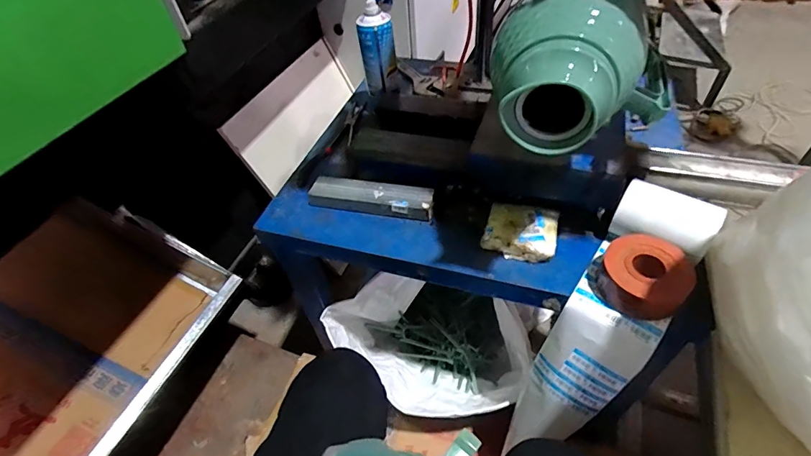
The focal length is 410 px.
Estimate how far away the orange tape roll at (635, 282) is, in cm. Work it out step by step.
Endpoints: (606, 249), (683, 303)
Real size ≈ 11.9 cm
Size in pixels = √((683 − 606)² + (303 − 249)²) = 94 px
Depth = focal length × real size / size in pixels = 410 × 11.9 / 94 = 51.9 cm
